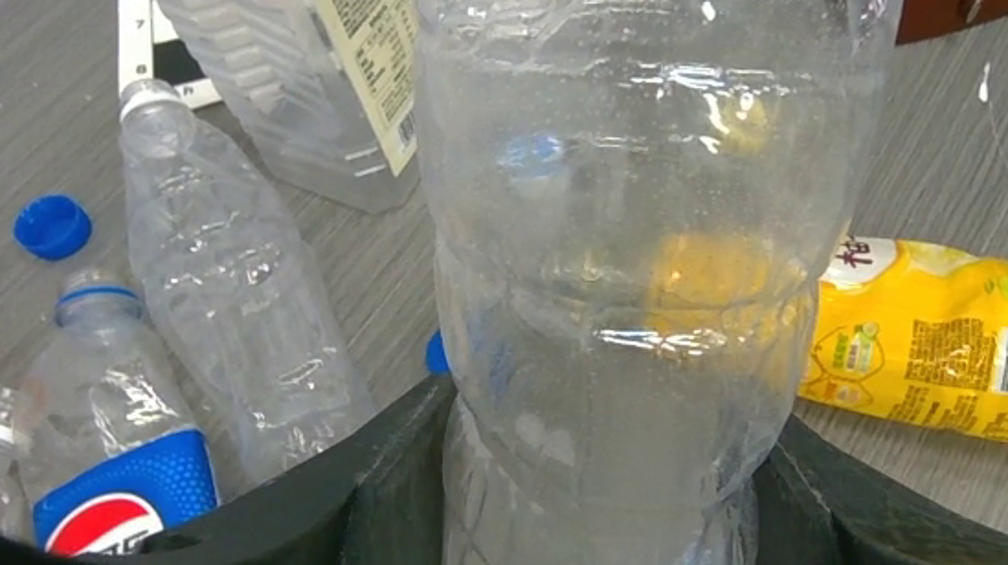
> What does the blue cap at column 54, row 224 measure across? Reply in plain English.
Width-wise, the blue cap at column 54, row 224 comes in at 3.4 cm.
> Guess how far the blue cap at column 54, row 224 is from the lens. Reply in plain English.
From the viewpoint of this photo, the blue cap at column 54, row 224 is 38.1 cm away.
